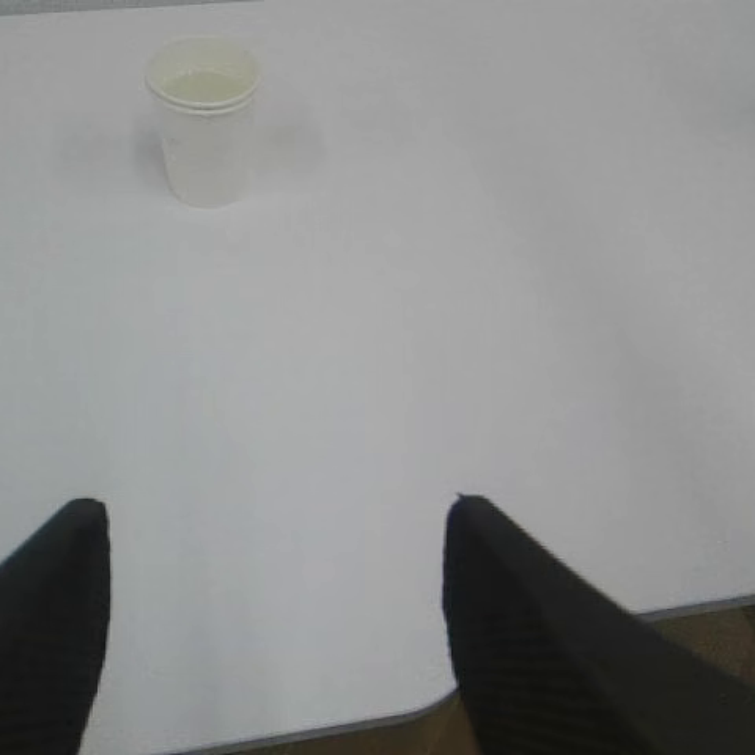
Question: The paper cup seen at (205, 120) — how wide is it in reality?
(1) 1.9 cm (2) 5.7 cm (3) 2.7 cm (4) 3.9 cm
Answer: (2) 5.7 cm

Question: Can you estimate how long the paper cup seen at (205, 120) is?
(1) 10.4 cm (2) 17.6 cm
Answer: (1) 10.4 cm

